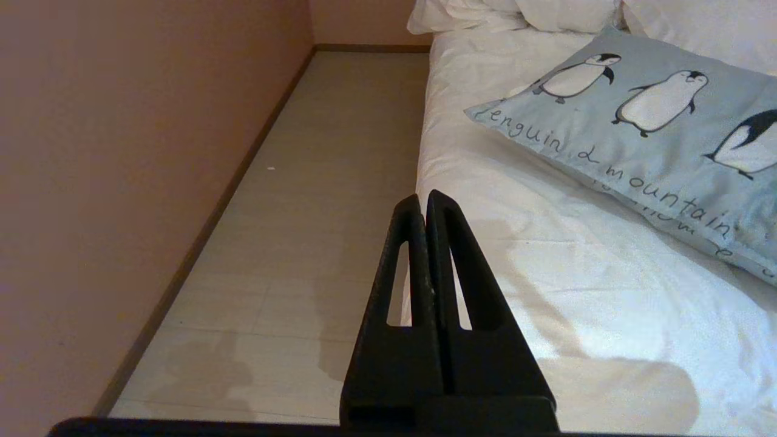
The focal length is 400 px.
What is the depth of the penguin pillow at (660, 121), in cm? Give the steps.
Real size ≈ 22.7 cm
Opposite edges: (619, 200), (696, 55)
Apparent size = sqrt((696 - 619)^2 + (200 - 55)^2) = 164 px
Distance = focal length * real size / apparent size = 400 * 22.7 / 164 = 55.4 cm
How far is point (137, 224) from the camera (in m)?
0.970
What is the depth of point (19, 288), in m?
0.699
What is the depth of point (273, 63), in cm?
168.6
